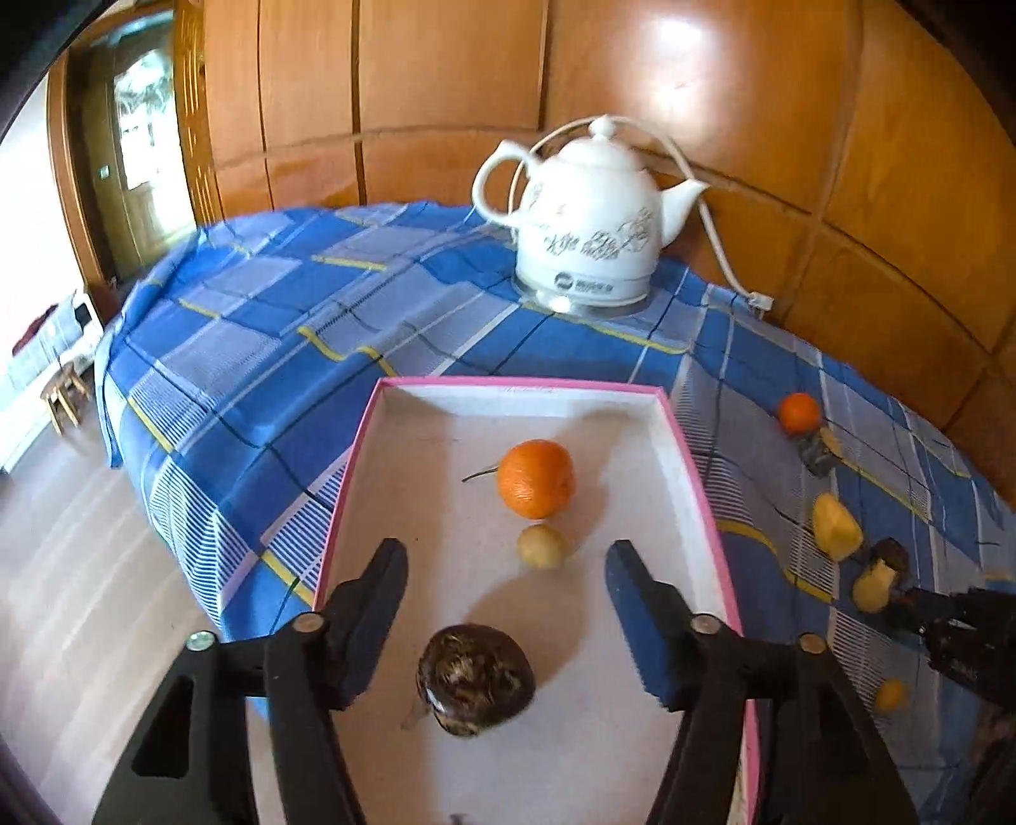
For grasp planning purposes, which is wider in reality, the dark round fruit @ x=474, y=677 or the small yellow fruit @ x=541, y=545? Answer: The dark round fruit
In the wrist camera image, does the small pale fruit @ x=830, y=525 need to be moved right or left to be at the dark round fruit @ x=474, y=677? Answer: Left
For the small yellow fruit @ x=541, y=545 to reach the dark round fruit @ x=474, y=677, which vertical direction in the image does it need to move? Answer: Down
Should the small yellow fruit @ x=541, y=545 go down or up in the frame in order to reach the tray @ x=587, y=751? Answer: Down
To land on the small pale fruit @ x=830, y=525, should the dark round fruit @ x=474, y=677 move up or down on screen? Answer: Up
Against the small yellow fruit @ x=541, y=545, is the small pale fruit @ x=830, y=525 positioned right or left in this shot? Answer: Right
